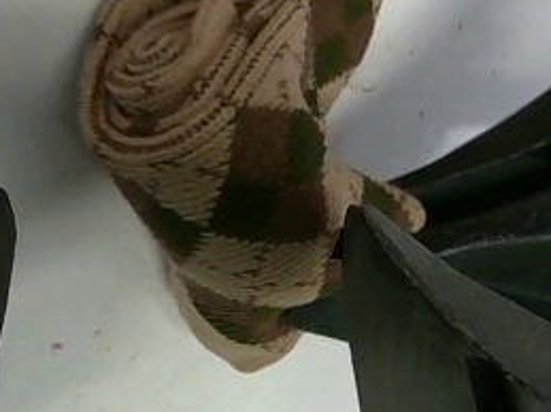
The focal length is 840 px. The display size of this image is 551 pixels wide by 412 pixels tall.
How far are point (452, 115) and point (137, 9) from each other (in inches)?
6.37

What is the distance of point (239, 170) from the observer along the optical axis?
157 mm

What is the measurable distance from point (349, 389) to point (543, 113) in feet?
0.496

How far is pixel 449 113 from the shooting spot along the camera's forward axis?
0.294 m

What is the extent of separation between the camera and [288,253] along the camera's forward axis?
0.168 m

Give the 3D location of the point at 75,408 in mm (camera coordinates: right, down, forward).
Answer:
(-49, 49, 206)

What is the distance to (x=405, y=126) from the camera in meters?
0.274

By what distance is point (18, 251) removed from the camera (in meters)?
0.171

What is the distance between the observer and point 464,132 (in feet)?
1.014

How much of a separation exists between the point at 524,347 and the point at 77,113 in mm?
108

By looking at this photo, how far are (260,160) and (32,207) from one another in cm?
4.9

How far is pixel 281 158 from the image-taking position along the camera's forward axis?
0.516 ft

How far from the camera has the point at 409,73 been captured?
0.261 m

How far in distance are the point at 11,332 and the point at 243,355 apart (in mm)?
57

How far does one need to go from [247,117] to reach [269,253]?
0.097 ft

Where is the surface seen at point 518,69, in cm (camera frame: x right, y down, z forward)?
(9.2, -5.3, 32.2)

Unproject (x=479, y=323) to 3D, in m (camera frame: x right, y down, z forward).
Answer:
(0.022, 0.013, 0.095)

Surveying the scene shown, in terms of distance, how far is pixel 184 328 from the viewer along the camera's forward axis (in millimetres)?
226
